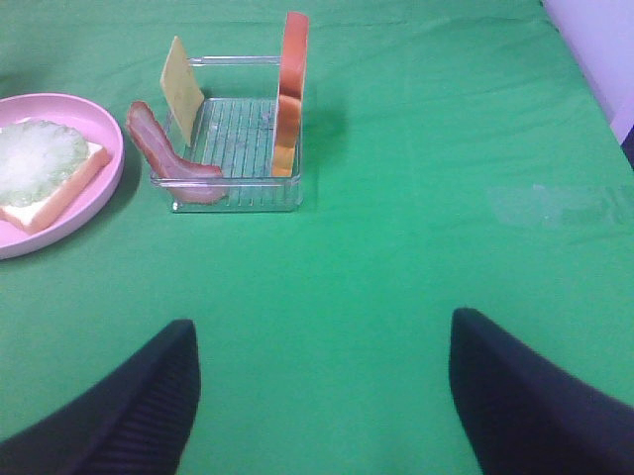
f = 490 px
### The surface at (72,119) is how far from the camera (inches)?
20.8

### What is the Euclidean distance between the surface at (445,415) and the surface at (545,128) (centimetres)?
33.8

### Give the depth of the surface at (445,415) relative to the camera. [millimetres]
343

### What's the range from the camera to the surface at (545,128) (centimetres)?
53.3

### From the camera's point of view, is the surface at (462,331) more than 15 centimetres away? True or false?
false

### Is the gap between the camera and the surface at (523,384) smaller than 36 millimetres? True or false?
false

